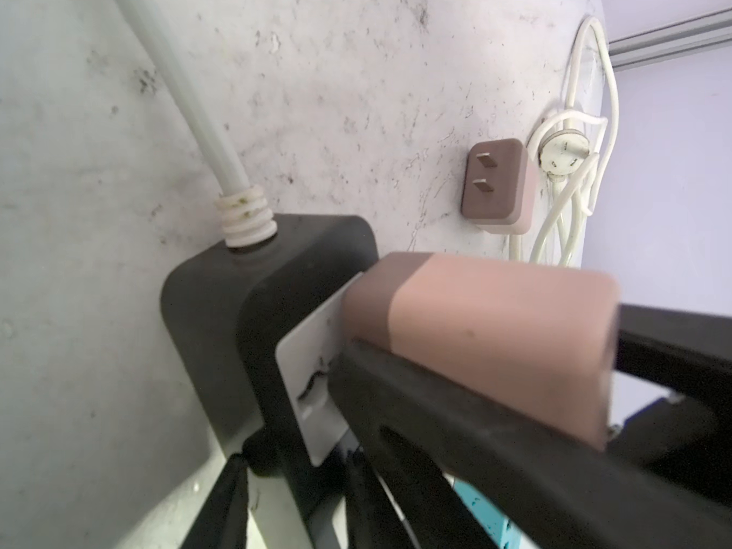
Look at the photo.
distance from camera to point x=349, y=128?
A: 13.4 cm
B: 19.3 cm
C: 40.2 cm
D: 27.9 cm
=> A
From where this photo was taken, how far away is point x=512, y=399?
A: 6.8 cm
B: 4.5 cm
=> A
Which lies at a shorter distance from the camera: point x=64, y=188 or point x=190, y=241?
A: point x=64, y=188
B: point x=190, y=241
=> A
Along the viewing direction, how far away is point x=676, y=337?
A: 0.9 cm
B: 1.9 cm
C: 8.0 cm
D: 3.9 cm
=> C
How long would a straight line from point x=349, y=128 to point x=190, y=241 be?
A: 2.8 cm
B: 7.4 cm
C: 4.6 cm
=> B
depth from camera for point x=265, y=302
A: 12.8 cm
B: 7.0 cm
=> B
